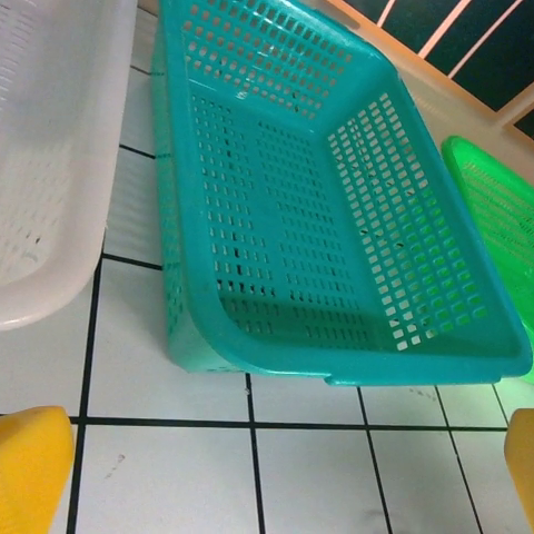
> Before approaching the white basket at (28, 75), how far must I move horizontally and vertically to be lined up?
(A) 18 centimeters to the right, 6 centimeters up (B) 18 centimeters to the right, 6 centimeters down (C) 18 centimeters to the left, 6 centimeters up (D) 18 centimeters to the left, 6 centimeters down
(C) 18 centimeters to the left, 6 centimeters up
> is the teal basket at (324, 250) more right than the gripper fingers
(A) No (B) Yes
(B) Yes
> Would the gripper still be short of the white basket at (28, 75) after advancing 50 centimeters in the direction it points?
(A) Yes (B) No
(B) No
> How far forward of the tool tip is the teal basket at (324, 250), along the tool axis?
(A) 30 centimeters (B) 132 centimeters (C) 62 centimeters
(A) 30 centimeters
